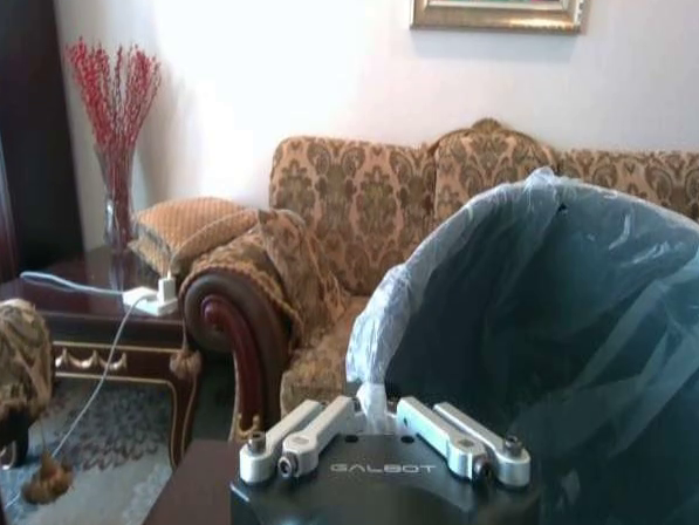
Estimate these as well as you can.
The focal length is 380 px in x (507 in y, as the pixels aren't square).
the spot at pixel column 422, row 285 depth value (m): 0.21
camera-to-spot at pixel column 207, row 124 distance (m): 2.02
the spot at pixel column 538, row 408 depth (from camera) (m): 0.28
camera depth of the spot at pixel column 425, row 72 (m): 1.90
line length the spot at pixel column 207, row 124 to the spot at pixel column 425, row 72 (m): 1.15
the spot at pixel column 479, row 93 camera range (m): 1.90
